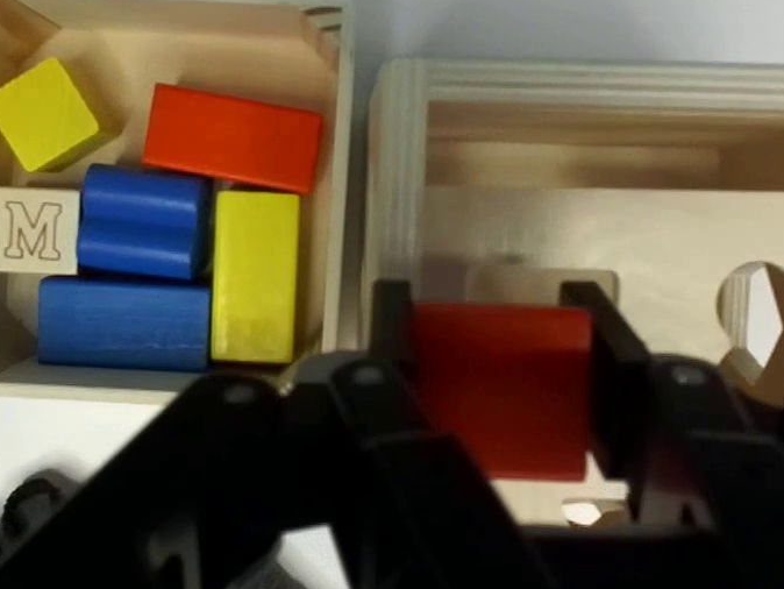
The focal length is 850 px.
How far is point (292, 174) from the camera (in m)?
0.297
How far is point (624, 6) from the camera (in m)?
0.325
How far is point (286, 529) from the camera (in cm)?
12.2
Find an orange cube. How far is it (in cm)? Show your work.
Pixel: (503, 402)
Endpoints: (500, 305), (500, 480)
Size in the image = 480 - 305 = 175 px
Real size: about 3.0 cm
Distance = focal length * real size / size in the image = 850 * 3.0 / 175 = 14.6 cm
